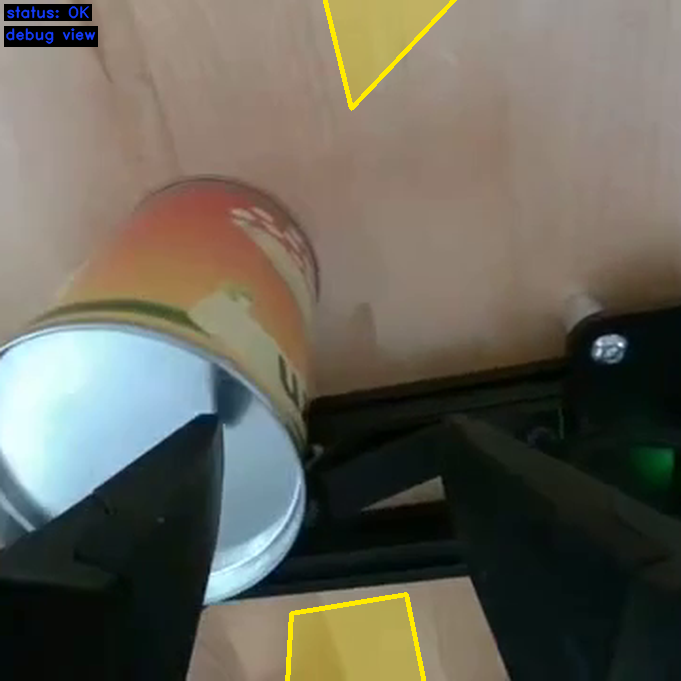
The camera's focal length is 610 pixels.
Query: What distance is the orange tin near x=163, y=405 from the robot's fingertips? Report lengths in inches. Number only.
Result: 1.4
